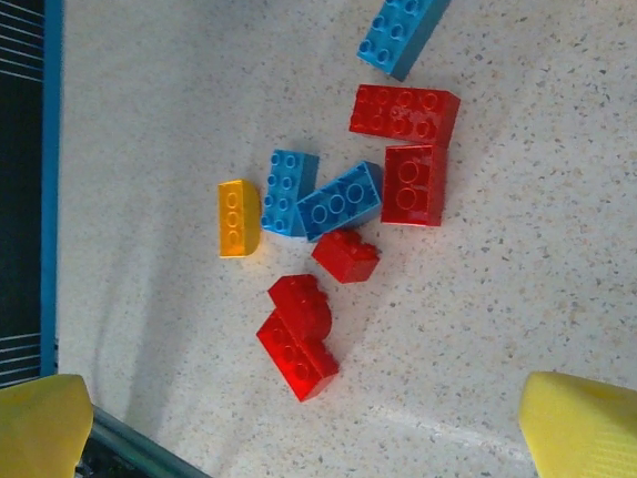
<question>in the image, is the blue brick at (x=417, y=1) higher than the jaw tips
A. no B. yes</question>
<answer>B</answer>
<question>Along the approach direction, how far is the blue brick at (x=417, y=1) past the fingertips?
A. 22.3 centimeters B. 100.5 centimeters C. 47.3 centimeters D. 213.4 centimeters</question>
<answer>A</answer>
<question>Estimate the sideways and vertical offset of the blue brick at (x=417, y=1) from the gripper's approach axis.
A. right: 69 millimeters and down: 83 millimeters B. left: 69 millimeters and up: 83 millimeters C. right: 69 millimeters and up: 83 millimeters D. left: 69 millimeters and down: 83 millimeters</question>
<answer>C</answer>
